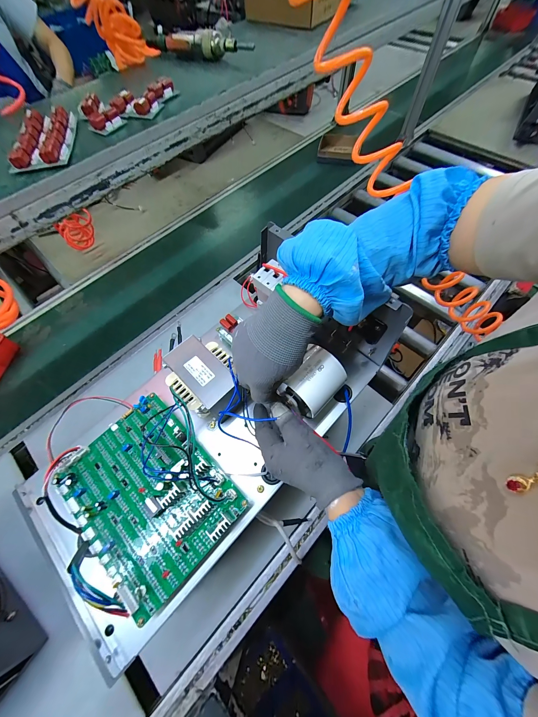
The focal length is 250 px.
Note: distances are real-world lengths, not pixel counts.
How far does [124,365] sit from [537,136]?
1752 millimetres

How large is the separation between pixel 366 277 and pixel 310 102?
1604 millimetres

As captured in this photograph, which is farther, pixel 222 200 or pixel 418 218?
pixel 222 200

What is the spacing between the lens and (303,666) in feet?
2.245

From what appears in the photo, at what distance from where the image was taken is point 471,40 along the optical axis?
4.902ft

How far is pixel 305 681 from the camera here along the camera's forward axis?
2.163 feet

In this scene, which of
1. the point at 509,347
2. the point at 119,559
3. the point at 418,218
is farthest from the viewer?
the point at 119,559

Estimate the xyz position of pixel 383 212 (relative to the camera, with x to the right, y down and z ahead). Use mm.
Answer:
(123, -157, 271)

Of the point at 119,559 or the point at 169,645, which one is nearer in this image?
the point at 119,559

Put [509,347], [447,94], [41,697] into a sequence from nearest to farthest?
[509,347]
[41,697]
[447,94]

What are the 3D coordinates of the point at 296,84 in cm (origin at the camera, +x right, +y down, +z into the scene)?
(6.6, -65.2, 60.0)

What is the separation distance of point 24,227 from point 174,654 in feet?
2.535

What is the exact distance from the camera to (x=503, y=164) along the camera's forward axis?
1.082m

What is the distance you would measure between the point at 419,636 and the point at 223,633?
0.435 meters

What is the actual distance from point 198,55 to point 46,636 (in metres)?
1.220

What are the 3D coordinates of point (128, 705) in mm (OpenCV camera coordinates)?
(-237, 587, 426)

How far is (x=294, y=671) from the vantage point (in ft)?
2.189

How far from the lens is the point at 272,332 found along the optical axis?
0.250 m

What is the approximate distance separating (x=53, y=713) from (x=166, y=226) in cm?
120.6

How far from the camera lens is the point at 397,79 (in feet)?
4.368

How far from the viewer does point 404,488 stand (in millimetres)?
223

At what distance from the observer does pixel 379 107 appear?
0.984ft

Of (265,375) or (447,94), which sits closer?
(265,375)
